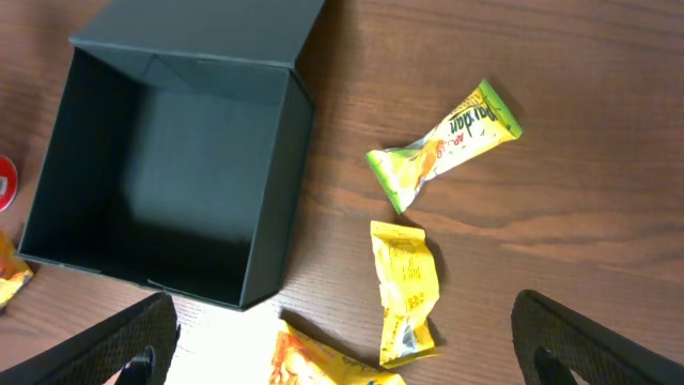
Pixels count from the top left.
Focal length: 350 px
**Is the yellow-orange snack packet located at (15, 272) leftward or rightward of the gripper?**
left

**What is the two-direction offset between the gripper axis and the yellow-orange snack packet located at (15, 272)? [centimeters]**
left by 32.4 cm and down by 14.6 cm

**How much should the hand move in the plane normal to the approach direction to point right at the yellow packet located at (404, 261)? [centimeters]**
right by 5.1 cm and down by 9.4 cm

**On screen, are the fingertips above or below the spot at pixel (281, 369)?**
above

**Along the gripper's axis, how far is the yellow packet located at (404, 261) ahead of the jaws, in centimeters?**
15.5 cm

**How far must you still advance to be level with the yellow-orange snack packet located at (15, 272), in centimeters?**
20.5 cm

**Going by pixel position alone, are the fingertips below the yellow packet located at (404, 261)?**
yes

